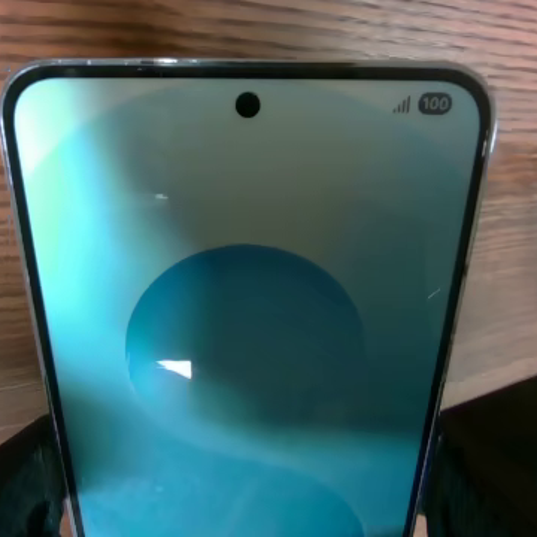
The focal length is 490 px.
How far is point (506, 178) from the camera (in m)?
0.141
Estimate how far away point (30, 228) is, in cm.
6.8
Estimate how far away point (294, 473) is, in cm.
8.9
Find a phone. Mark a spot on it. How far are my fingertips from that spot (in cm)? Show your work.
Where the fingertips would meet: at (244, 441), depth ≈ 9.5 cm
Phone: at (246, 193), depth ≈ 6.8 cm
Ahead = object depth - fingertip depth = 6.8 - 9.5 = -2.7 cm
Right of the fingertips ≈ 0.1 cm
Down from the fingertips ≈ -4.5 cm
Straight-line distance = √(ahead² + right² + down²) = √((-2.7)² + 0.1² + (-4.5)²) = 5.2 cm
